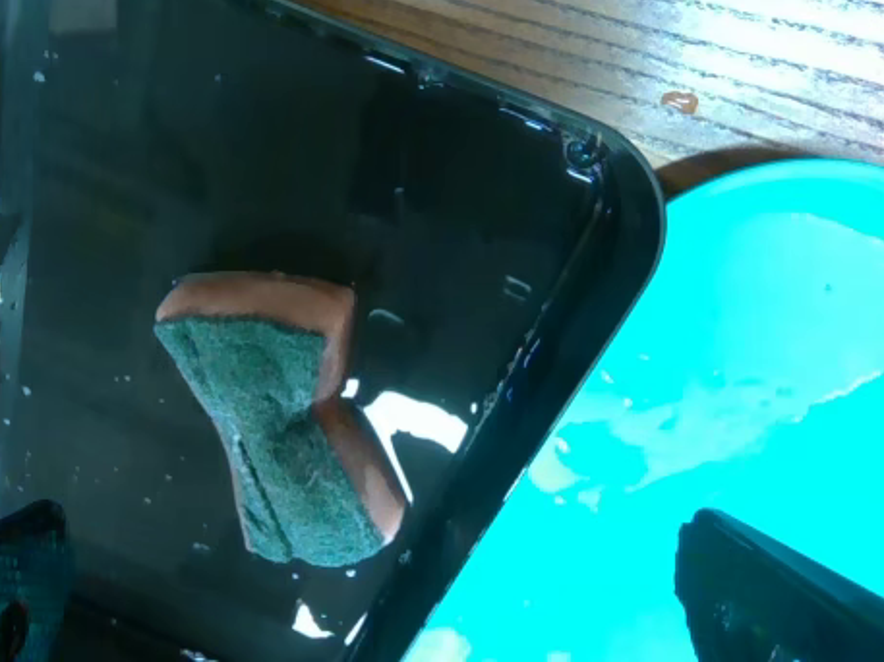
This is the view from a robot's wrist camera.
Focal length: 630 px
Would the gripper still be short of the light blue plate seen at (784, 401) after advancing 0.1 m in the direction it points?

no

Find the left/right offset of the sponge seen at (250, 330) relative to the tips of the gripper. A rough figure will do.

0.03 m to the left

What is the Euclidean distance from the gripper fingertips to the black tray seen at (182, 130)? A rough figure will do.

0.13 m

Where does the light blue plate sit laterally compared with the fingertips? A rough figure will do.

0.11 m to the right

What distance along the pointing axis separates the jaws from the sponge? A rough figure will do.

0.08 m

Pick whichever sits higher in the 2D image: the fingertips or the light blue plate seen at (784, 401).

the light blue plate seen at (784, 401)

